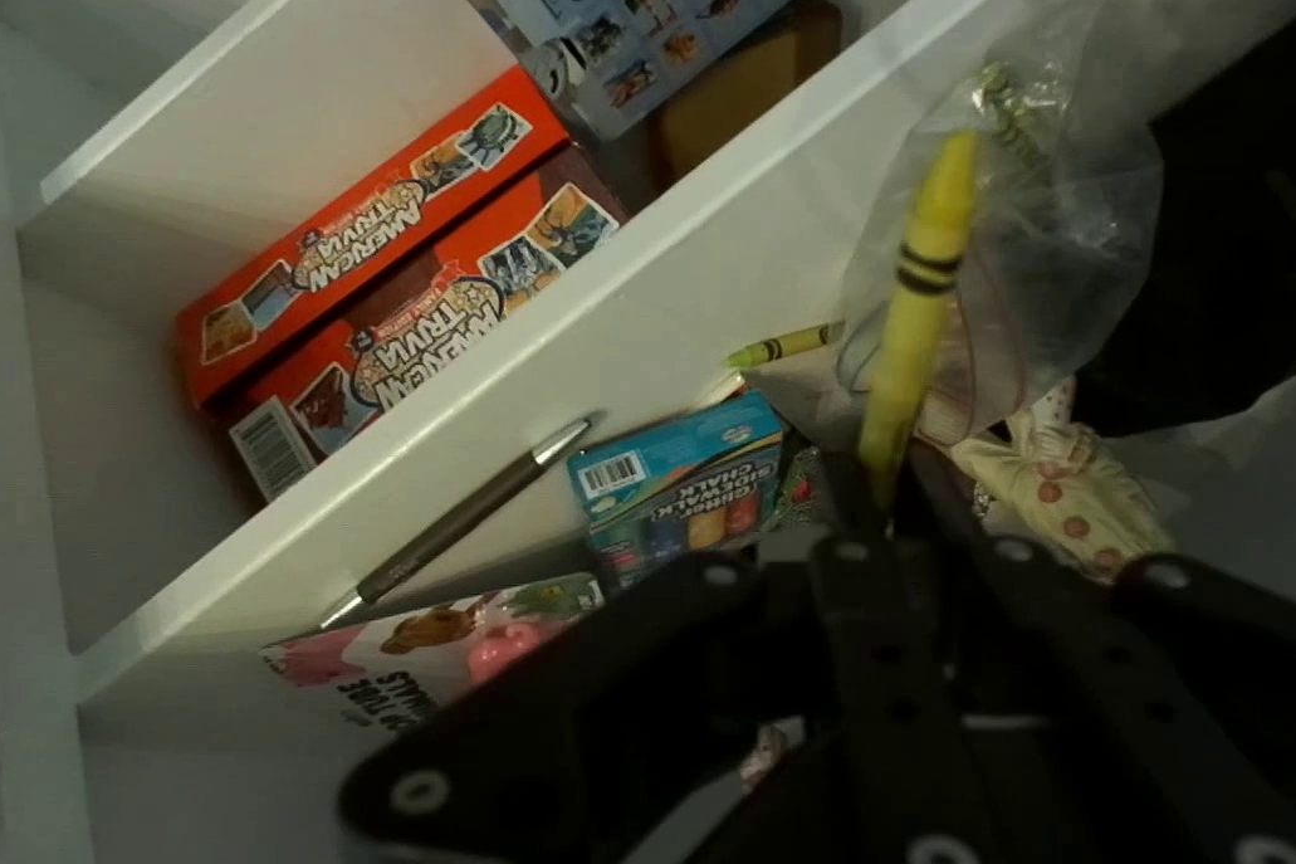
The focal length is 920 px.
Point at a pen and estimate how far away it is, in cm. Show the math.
Pixel: (466, 526)
Edge pixels: (323, 628), (597, 413)
Apparent span = sqrt((597 - 323)^2 + (628 - 413)^2) = 348 px
True span: about 13.9 cm
Depth = focal length * true span / apparent span = 920 * 13.9 / 348 = 36.7 cm
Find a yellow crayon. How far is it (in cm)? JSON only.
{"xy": [925, 259], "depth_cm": 13.2}
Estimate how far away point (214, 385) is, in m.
0.532
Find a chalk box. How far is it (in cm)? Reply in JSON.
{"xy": [680, 476], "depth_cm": 37.0}
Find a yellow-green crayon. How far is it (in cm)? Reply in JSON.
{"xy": [785, 346], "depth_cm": 38.2}
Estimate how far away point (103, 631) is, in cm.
38.3
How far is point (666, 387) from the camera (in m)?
0.371
